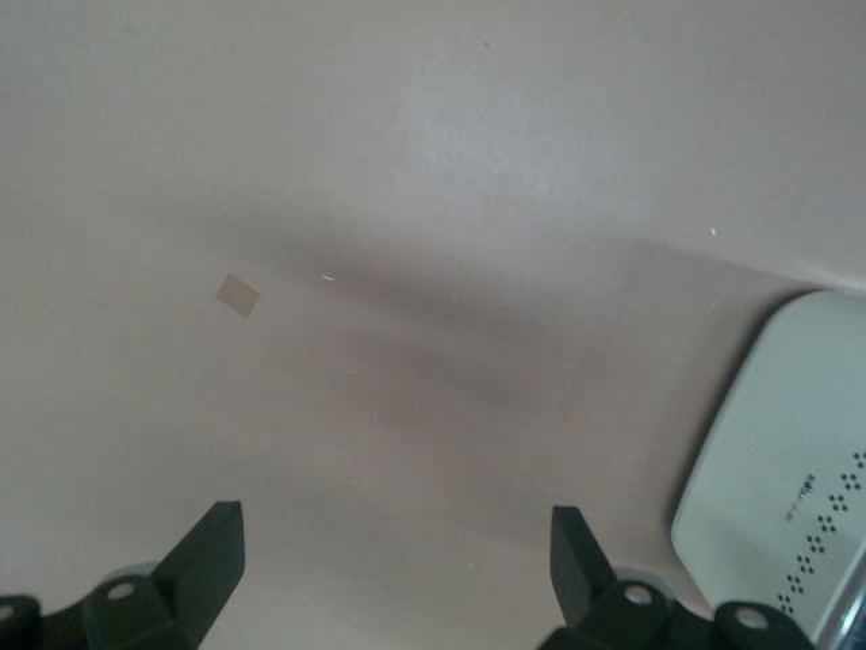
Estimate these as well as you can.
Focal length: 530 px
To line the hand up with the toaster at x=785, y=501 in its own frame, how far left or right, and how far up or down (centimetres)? right by 22.3; down by 6.3
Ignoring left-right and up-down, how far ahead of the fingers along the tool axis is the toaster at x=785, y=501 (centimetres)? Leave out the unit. 14.1
